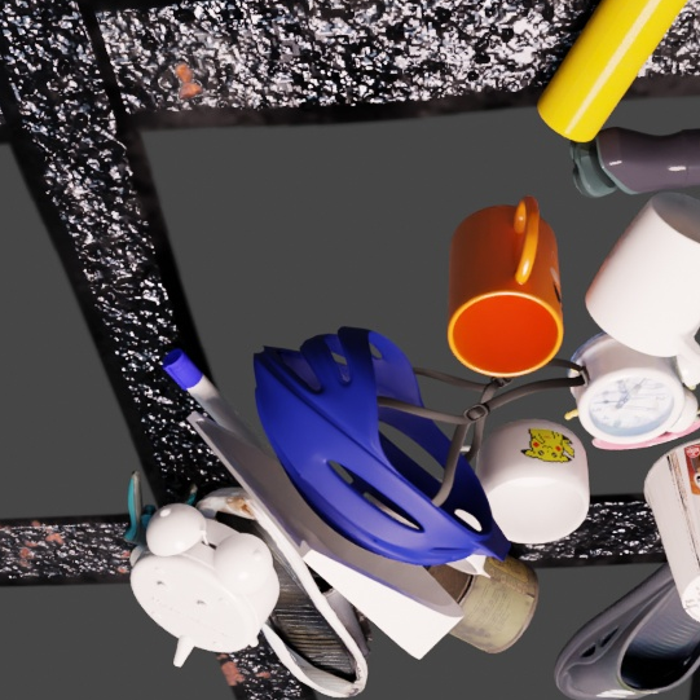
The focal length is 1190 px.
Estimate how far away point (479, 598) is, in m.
1.053
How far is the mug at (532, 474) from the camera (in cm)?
99.0
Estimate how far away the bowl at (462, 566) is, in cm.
102.1
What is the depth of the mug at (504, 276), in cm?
81.6
